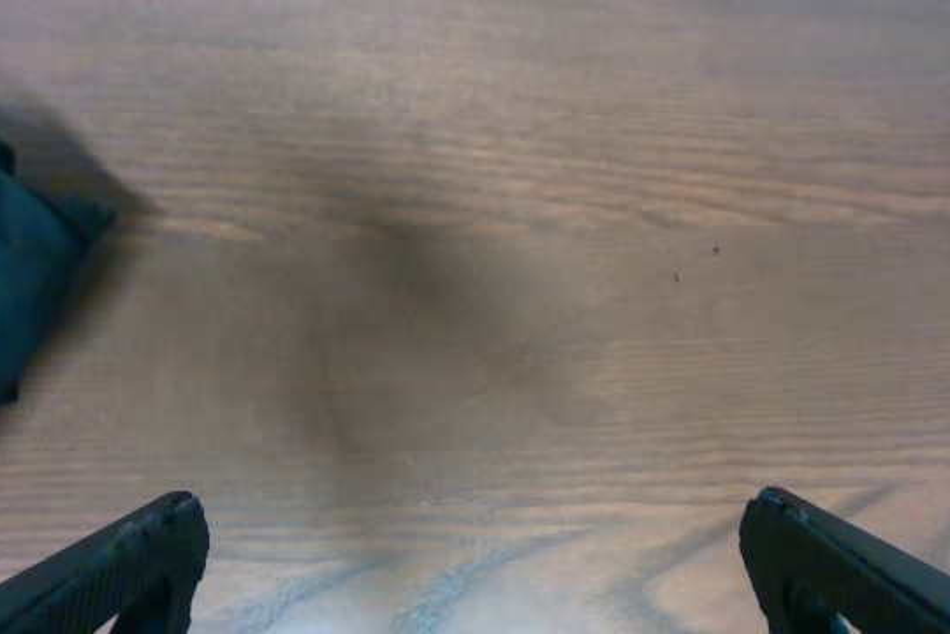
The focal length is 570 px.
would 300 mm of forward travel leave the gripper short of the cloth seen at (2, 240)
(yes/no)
No
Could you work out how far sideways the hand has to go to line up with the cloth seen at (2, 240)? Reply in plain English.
The side-to-side move that centers the gripper on the cloth seen at (2, 240) is 0.190 m left.
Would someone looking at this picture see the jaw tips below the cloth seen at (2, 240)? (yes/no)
Yes.
